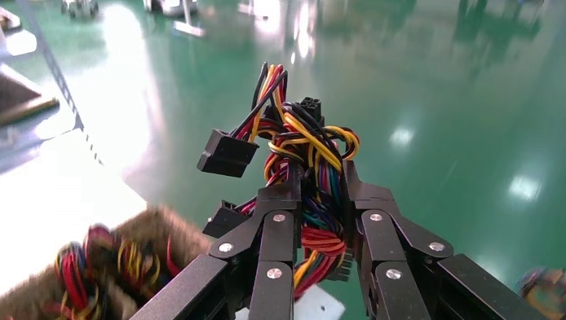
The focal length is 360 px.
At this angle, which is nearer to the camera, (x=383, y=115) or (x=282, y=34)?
(x=383, y=115)

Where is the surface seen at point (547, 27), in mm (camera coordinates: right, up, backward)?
(2773, 1395, -3602)

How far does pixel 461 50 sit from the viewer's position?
3.149 metres

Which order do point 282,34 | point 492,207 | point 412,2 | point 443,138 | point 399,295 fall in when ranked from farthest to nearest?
point 412,2 > point 282,34 > point 443,138 > point 492,207 > point 399,295

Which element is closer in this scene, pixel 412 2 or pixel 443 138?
pixel 443 138

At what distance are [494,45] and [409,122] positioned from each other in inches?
67.07

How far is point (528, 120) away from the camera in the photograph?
2.288 m

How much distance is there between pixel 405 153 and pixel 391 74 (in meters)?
0.997

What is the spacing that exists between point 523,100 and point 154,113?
2.612 meters

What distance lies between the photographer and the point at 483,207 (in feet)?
5.654

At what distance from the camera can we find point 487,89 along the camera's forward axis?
2611mm

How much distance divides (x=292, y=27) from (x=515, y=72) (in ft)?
6.838

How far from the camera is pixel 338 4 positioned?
422.0cm

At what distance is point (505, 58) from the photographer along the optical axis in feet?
9.962

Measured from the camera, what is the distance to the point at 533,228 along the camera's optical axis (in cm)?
160.9

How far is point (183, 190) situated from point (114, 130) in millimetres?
809

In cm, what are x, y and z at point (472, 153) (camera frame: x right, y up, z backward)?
(111.6, 3.9, -203.9)

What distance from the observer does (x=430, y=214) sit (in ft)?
5.595

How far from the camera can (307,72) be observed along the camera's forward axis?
2.886 metres

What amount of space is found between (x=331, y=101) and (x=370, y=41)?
1138 mm

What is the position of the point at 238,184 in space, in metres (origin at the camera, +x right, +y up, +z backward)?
(-0.233, -0.130, -1.895)

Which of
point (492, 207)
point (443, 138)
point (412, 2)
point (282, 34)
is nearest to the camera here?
point (492, 207)

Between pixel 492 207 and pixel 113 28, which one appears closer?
pixel 492 207
